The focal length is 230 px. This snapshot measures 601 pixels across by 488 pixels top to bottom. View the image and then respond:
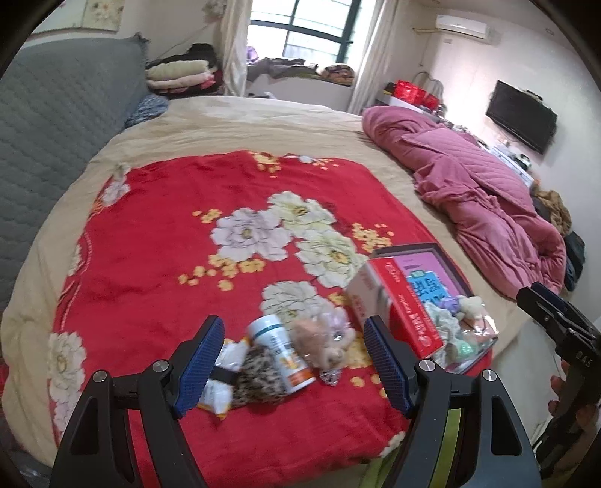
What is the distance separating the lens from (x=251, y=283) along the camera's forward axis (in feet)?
1.252

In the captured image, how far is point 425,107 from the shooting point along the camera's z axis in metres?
2.262

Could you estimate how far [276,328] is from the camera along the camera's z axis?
299 mm

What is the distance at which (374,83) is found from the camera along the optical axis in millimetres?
2358

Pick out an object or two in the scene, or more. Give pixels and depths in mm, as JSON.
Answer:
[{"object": "red rectangular tissue pack", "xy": [394, 307], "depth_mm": 304}, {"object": "red floral blanket", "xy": [150, 240], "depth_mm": 393}]

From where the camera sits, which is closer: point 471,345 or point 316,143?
point 471,345

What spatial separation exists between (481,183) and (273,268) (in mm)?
913

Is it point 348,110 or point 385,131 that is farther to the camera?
point 348,110

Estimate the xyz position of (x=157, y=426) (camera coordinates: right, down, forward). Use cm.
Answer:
(-4.1, 5.0, 4.5)

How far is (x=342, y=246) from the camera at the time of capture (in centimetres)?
48.9

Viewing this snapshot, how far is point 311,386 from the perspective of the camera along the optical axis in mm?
283

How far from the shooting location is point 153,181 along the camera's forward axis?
0.510m

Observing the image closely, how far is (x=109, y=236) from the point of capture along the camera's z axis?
0.375 metres

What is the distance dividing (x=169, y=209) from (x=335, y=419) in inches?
20.19

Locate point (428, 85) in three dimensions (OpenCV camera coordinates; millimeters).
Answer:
(1905, -2492, 2252)

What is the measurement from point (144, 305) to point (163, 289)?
0.142 feet

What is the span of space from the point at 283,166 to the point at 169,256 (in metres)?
0.432
